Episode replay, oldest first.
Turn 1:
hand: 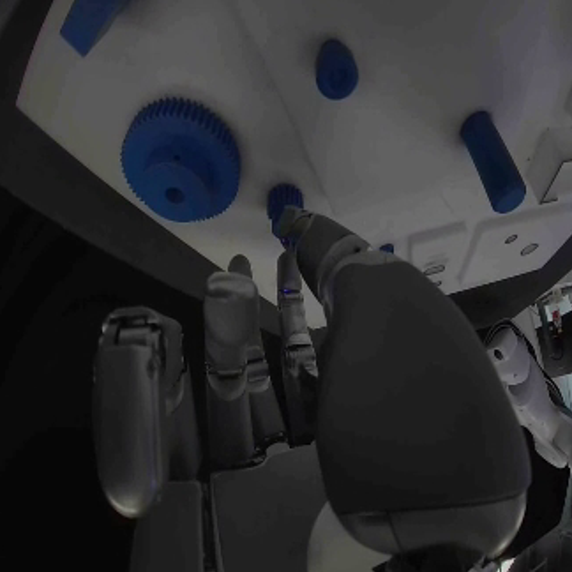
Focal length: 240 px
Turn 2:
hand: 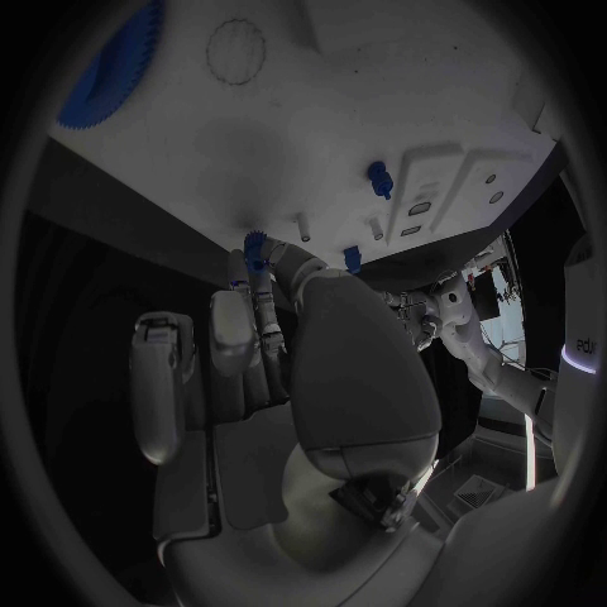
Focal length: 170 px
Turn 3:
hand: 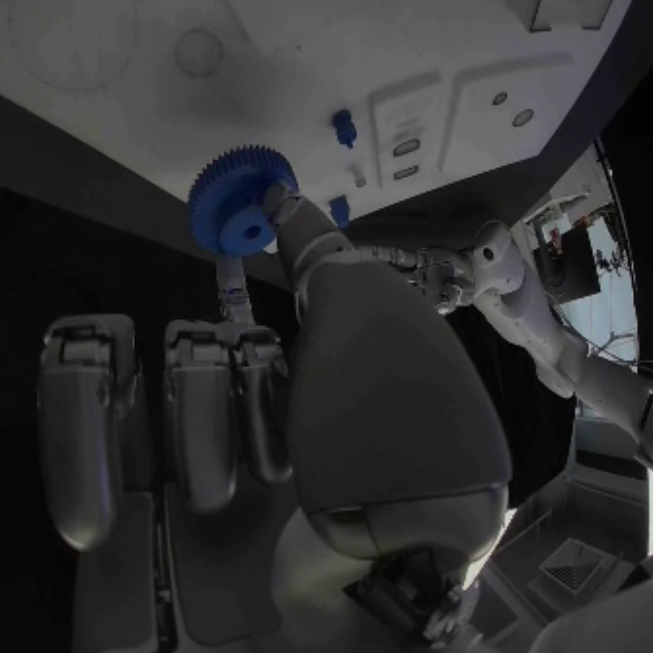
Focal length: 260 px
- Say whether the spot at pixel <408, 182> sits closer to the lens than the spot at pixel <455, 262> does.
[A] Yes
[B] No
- [A]
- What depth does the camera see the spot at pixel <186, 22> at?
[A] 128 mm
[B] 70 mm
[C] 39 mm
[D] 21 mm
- [B]
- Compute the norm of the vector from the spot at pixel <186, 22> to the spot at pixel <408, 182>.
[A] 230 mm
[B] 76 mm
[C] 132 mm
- [A]
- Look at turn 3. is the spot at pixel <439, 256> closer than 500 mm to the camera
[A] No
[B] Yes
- [B]
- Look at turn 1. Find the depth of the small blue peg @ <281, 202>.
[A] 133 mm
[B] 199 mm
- [A]
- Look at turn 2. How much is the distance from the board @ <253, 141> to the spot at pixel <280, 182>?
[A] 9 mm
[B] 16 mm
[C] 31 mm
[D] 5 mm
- [C]
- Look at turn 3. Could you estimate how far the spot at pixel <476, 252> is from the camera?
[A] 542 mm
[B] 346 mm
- [B]
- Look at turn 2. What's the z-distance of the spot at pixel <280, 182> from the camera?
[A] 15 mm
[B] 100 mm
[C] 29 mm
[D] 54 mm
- [B]
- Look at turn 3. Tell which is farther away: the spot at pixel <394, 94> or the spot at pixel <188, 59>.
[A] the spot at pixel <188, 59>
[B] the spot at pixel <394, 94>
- [B]
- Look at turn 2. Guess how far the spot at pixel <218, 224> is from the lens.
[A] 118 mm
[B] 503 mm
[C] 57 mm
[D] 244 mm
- [A]
